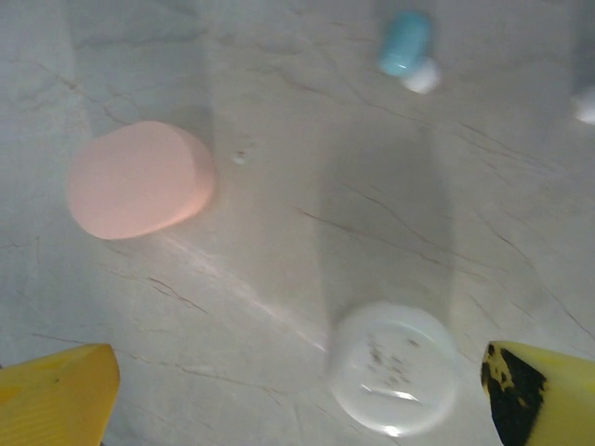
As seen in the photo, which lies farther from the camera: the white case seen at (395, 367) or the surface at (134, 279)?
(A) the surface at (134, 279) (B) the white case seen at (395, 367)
(A)
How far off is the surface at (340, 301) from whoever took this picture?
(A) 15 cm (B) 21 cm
(A)
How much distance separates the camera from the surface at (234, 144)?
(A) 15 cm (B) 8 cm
(A)
